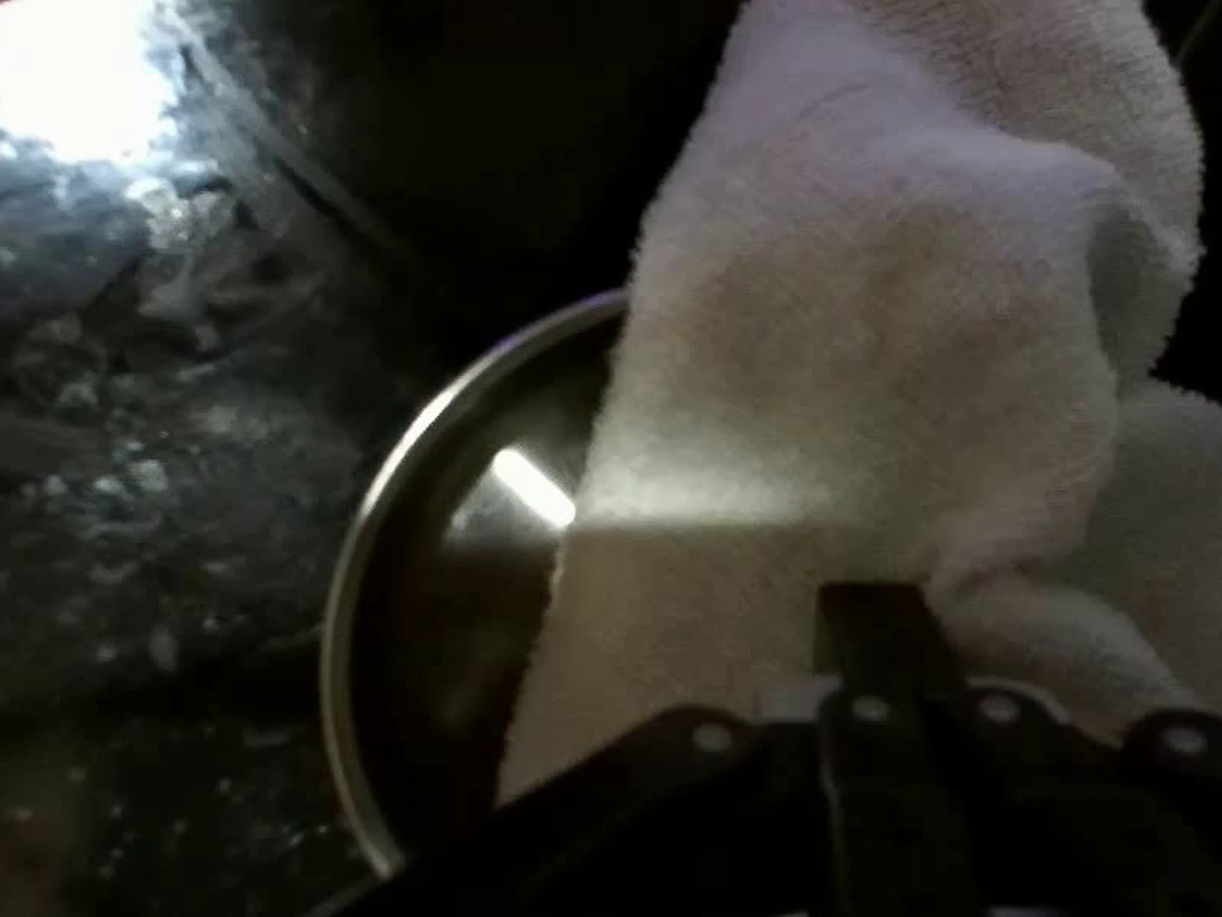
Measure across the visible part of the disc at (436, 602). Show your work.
Physical size ≈ 8.6 cm
Endpoints: (364, 852), (515, 334)
Size in the image = sqrt((515 - 364)^2 + (852 - 334)^2) = 540 px
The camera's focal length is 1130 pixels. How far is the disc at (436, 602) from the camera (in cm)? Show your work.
Distance = focal length * physical size / size in the image = 1130 * 8.6 / 540 = 18.0 cm
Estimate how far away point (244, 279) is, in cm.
17.7
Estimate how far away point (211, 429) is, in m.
0.18
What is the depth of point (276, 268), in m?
0.18
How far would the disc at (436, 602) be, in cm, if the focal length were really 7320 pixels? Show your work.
Distance = focal length * physical size / size in the image = 7320 * 8.6 / 540 = 116.6 cm
